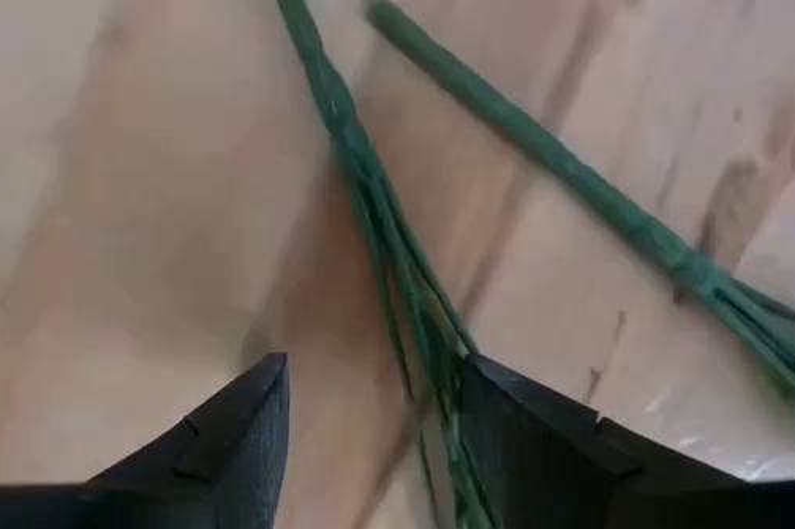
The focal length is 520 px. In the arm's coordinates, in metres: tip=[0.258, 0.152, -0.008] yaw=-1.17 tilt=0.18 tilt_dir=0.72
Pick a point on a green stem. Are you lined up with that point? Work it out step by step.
Green stem: at (410, 289)
Spot straight below the gripper: (381, 371)
Error right in the picture ≈ 0.006 m
Error up in the picture ≈ 0.018 m
Picture right, in the arm's axes = (cos(yaw), sin(yaw)) = (cos(-1.17), sin(-1.17)) = (0.390, -0.921)
Picture up, in the arm's axes = (-sin(yaw), cos(yaw)) = (0.921, 0.390)
Move = error right × picture right + error up × picture up = 0.006 × (0.390, -0.921) + 0.018 × (0.921, 0.390) = (0.019, 0.001) m
New position = tip + move = (0.258, 0.152) + (0.019, 0.001) = (0.277, 0.153) m
Length of the move = √(0.019² + 0.001²) = 0.019 m
Lined up (within 0.02 m)? 0.019 < 0.02, so yes
